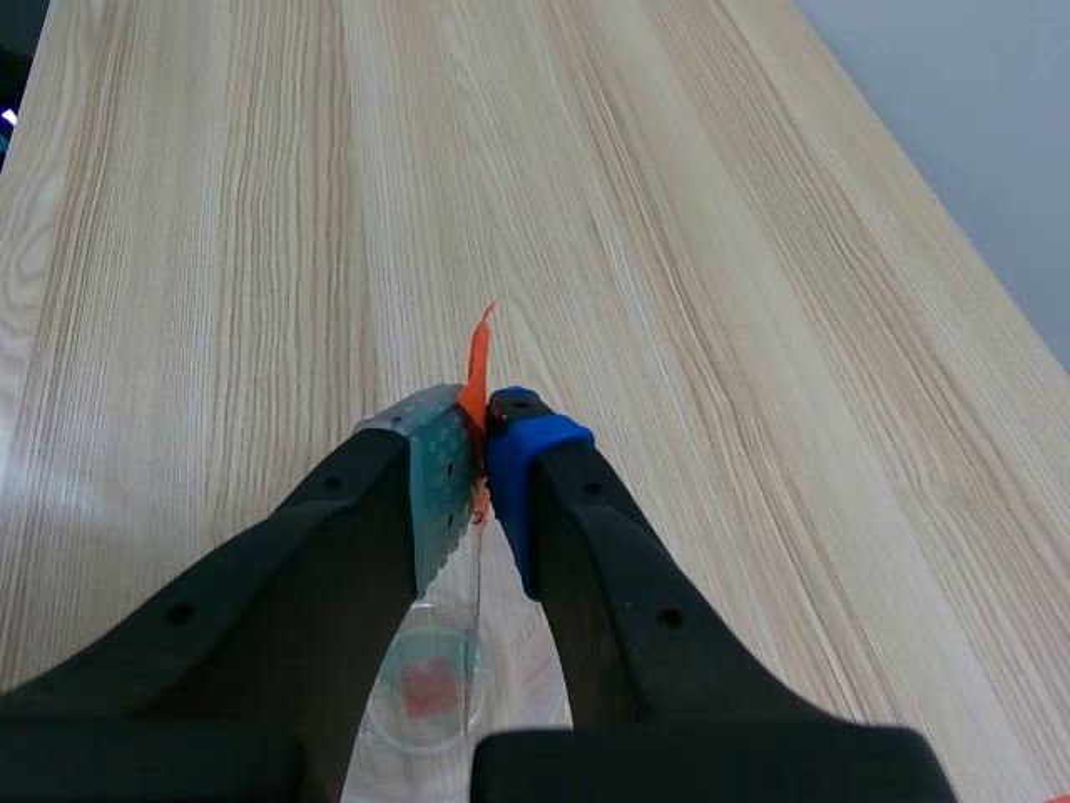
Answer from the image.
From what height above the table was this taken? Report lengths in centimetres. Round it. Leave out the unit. 29
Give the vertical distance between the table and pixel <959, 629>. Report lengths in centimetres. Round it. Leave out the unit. 0
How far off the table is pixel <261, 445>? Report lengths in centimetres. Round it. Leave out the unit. 0
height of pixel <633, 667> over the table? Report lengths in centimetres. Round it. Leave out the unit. 23
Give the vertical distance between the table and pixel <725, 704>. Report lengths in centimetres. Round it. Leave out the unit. 23
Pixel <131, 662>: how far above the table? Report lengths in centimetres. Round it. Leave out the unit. 23
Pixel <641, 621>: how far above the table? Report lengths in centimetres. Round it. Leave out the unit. 22
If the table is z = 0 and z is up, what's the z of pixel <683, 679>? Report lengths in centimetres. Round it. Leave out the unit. 23
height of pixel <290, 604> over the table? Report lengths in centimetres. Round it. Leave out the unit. 21
